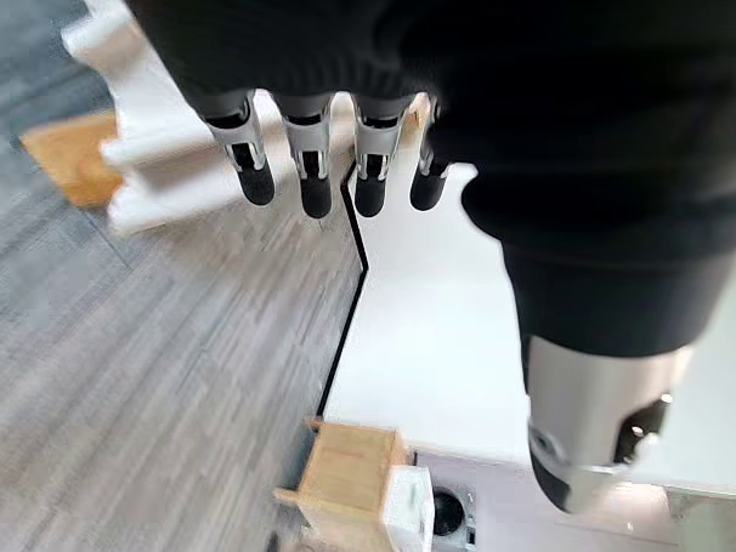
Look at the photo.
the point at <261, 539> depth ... 119.7 centimeters
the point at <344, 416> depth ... 157.6 centimeters
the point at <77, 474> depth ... 66.7 centimeters
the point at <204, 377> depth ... 96.4 centimeters
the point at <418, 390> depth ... 158.3 centimeters
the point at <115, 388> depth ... 74.2 centimeters
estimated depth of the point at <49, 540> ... 61.8 centimeters
